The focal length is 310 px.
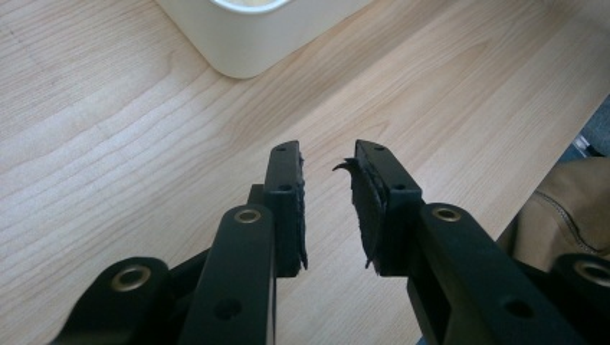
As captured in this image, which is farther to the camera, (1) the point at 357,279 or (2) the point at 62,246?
(1) the point at 357,279

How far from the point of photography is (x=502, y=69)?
29.0 centimetres

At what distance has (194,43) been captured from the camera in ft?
0.678

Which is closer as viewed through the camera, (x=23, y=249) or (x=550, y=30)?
(x=23, y=249)

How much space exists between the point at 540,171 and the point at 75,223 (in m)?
0.350

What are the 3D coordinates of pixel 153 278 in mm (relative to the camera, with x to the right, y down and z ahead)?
(-30, 21, 60)

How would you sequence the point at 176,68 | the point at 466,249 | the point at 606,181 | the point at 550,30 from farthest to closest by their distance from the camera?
1. the point at 550,30
2. the point at 606,181
3. the point at 176,68
4. the point at 466,249

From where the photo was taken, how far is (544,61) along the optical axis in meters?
0.308

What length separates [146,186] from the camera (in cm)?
18.8

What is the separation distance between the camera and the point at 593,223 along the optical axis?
0.284 metres

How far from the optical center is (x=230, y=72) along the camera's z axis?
0.675 feet

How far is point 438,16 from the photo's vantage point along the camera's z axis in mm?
285

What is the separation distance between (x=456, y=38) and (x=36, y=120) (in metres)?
0.327

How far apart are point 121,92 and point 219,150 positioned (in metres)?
0.071

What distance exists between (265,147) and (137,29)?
0.118 metres

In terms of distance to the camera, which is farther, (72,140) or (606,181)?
(606,181)

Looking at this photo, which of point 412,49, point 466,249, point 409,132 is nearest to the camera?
point 466,249

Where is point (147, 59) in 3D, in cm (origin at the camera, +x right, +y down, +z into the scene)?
(-10.5, -7.6, 20.7)

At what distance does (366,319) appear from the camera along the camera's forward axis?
202mm

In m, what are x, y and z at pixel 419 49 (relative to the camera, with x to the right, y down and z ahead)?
(0.099, -0.107, 0.269)

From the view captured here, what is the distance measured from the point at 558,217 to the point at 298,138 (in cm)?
24.7

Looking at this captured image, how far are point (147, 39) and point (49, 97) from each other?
0.069 m

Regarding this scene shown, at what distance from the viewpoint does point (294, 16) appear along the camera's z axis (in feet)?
0.574
